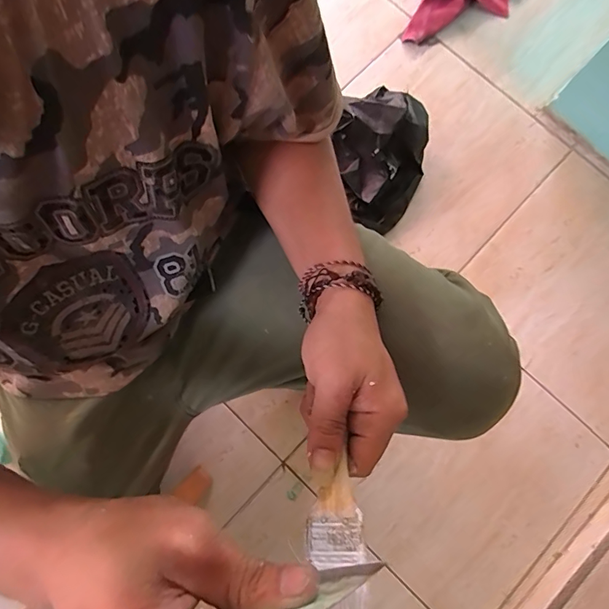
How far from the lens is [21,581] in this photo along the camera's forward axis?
0.591 ft

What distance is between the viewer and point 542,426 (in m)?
0.737

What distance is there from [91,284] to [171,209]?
86mm

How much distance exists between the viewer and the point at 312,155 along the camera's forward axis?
32.9cm

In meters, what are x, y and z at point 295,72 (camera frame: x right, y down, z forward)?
(-0.007, -0.150, 0.282)

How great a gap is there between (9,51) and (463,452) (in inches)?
29.36

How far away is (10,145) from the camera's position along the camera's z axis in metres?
0.189

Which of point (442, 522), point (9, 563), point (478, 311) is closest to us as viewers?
point (9, 563)

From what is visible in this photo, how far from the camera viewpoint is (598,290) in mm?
805

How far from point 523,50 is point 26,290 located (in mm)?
1016

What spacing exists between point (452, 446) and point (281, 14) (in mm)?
653

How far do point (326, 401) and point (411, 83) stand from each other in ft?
2.671

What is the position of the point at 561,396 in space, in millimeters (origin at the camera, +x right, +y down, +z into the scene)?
(440, 159, 750)

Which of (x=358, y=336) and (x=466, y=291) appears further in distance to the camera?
(x=466, y=291)

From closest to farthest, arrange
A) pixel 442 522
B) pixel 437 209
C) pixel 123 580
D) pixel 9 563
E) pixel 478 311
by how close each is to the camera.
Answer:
pixel 123 580 → pixel 9 563 → pixel 478 311 → pixel 442 522 → pixel 437 209

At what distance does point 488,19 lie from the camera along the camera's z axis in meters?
0.907

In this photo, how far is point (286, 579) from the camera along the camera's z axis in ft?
0.563

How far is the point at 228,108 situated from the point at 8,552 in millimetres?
261

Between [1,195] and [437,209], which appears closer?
[1,195]

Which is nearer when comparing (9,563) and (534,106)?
(9,563)

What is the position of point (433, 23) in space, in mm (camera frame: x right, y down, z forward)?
(253, -555, 877)

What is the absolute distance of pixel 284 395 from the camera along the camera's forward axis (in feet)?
2.315

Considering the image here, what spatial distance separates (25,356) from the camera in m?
0.297
